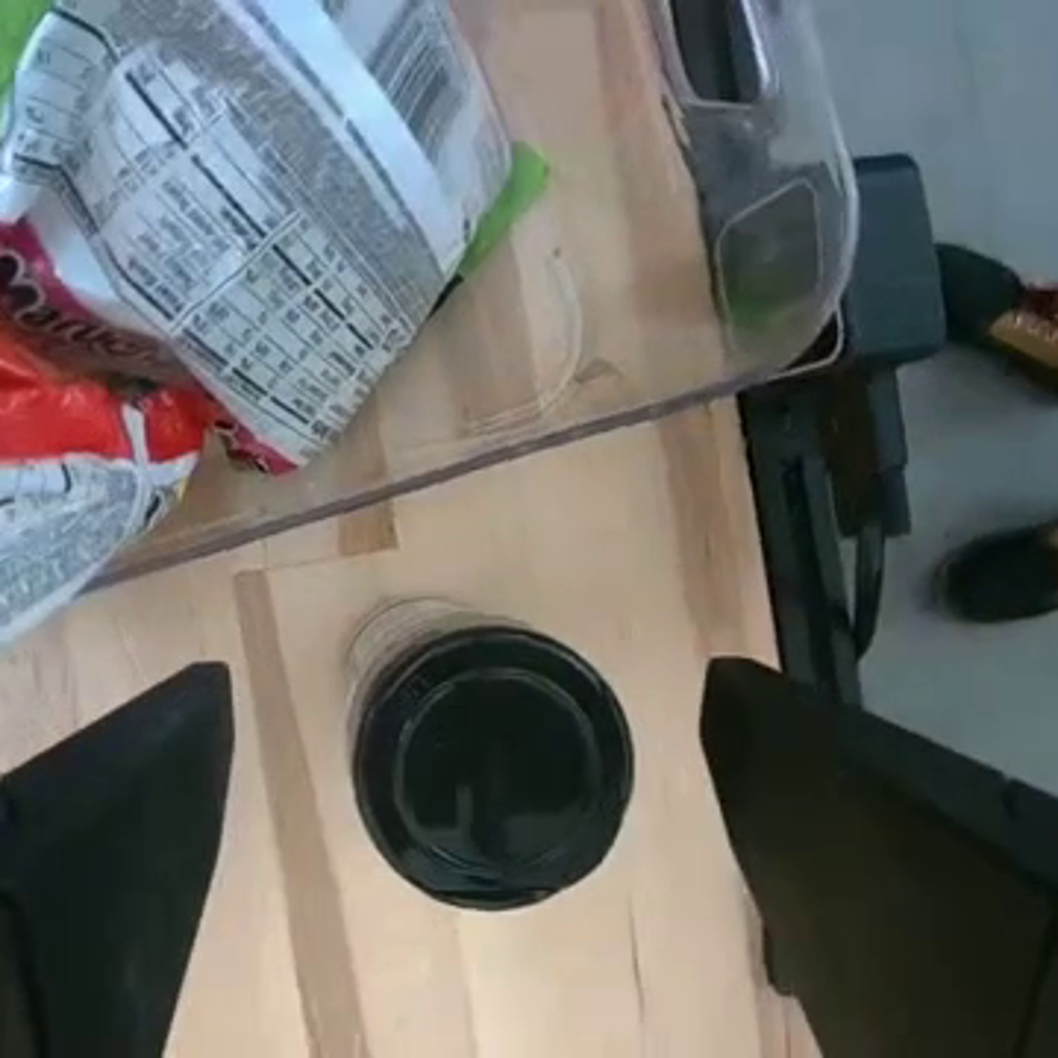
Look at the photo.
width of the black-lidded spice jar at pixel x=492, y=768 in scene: 45 mm
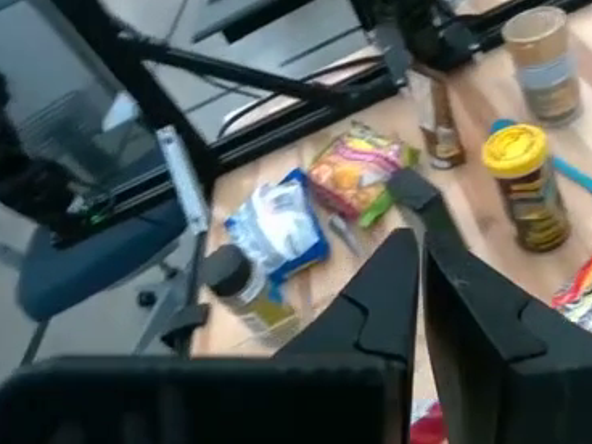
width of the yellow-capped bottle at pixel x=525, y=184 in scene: 41 mm
